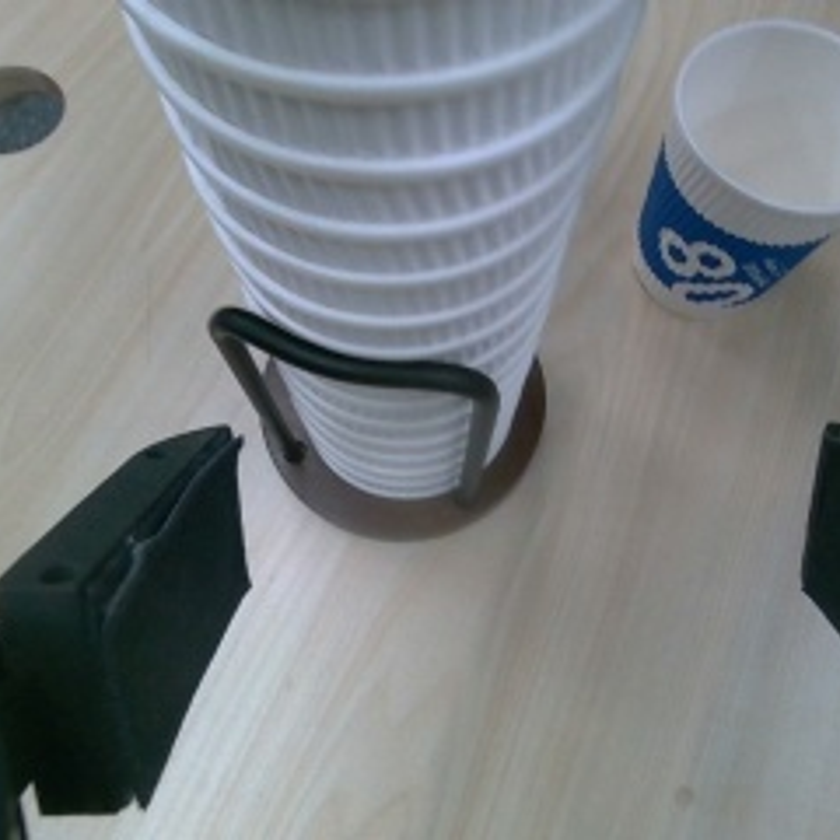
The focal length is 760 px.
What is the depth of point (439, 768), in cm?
25.3
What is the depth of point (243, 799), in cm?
24.6
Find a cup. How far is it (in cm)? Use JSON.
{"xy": [789, 138], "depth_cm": 28.0}
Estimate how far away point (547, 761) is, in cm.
25.6
